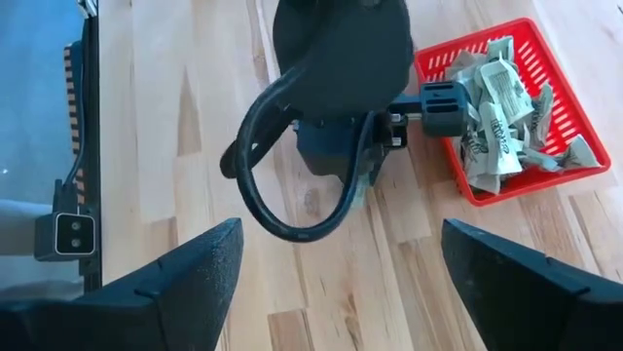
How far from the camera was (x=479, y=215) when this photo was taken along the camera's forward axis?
12.03 inches

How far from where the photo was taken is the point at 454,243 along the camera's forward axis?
9.8 cm

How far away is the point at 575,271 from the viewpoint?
0.068 meters

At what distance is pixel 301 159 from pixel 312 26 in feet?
0.689

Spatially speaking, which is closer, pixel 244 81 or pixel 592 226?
pixel 592 226

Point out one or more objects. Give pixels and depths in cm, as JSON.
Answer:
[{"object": "basket", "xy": [515, 107], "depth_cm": 27.0}]

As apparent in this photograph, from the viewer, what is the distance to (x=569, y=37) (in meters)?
0.333

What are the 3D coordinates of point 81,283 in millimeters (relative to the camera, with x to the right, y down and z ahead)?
(-259, 116, 342)

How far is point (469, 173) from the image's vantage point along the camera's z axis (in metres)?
0.277

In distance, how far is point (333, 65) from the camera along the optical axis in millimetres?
151

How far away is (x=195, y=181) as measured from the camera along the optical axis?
1.183 ft

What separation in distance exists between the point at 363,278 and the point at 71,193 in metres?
0.351

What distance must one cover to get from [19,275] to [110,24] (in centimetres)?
34.0

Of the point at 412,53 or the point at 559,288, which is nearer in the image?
the point at 559,288

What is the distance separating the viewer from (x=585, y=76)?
1.054 feet

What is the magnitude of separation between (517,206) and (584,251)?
0.066 metres

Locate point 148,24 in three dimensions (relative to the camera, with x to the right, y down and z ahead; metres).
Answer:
(-0.232, -0.210, 0.431)

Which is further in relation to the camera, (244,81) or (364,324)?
(244,81)
